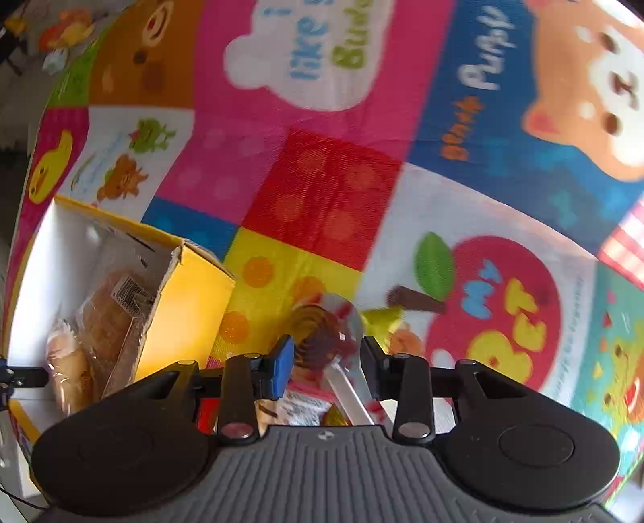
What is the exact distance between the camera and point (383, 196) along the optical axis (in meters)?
0.221

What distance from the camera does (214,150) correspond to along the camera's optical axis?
0.811 ft

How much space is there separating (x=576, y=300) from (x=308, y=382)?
22.2 cm

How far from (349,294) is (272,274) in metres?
0.056

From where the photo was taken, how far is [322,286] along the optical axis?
0.684 feet

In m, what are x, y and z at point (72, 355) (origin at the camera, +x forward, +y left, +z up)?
(0.161, 0.185, -0.060)

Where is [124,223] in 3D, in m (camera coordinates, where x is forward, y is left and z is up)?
(0.150, 0.118, 0.029)

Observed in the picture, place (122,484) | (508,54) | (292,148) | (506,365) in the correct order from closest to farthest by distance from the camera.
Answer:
1. (122,484)
2. (508,54)
3. (506,365)
4. (292,148)

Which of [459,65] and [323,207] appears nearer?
[459,65]

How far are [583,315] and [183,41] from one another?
0.423 meters

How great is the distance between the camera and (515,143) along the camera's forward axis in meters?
0.173

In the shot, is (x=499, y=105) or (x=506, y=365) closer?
(x=499, y=105)

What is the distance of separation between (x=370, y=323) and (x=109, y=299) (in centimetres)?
18.5

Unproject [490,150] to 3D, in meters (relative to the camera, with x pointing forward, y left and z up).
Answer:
(0.186, -0.121, 0.090)

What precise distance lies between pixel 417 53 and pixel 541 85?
88mm

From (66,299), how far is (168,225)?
0.382 feet

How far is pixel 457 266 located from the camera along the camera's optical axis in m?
0.203

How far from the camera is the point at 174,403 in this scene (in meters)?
0.063

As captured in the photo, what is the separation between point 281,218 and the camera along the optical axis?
0.224 metres

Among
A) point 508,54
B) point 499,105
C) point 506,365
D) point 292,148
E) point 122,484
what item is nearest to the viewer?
point 122,484

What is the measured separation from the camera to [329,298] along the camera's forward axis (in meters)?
0.195

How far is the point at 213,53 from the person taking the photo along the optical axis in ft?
0.645

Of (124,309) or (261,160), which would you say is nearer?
(124,309)
